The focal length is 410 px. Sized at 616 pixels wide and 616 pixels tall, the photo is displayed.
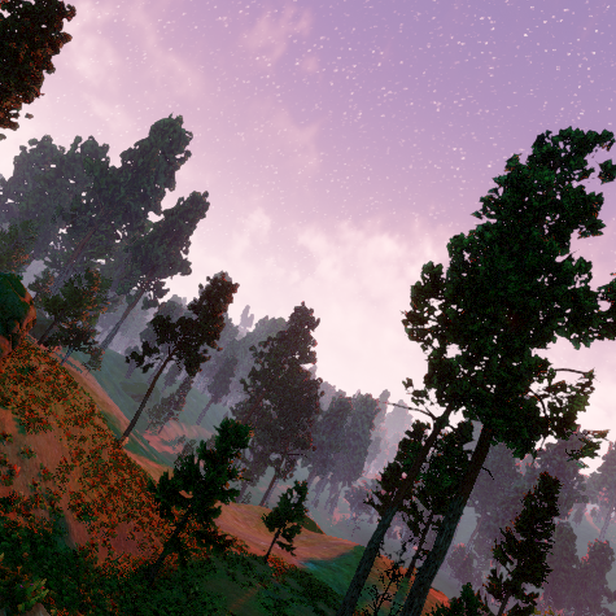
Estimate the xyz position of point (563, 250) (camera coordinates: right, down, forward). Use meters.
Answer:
(21.24, -4.68, 35.24)

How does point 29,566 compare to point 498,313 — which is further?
point 498,313

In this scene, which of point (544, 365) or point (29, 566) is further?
point (544, 365)

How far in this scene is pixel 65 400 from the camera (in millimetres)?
22161

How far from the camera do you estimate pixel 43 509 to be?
16120 millimetres

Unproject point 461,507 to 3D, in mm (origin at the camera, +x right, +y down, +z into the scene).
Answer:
(10218, 13427, 27860)

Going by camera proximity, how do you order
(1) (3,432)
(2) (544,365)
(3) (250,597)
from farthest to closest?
(2) (544,365), (3) (250,597), (1) (3,432)

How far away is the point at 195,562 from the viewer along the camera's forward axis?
23.7 m

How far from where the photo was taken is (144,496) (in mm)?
25955

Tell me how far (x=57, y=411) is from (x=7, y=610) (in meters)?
14.8

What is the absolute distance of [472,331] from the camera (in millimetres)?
26903

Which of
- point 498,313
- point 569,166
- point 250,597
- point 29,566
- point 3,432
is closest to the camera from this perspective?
point 29,566

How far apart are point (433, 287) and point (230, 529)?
2812 cm

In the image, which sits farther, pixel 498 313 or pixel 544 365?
pixel 498 313

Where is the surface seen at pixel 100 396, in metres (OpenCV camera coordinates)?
(-31.72, 13.58, 62.29)

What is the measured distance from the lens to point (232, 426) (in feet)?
69.2

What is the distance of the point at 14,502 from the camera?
13.9 meters

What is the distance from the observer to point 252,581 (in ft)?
81.3

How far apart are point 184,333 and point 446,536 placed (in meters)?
40.4

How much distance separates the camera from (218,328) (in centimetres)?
5419

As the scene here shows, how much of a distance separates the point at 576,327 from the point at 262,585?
83.1 feet

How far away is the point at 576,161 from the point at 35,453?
41.1m

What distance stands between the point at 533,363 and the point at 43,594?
89.7ft
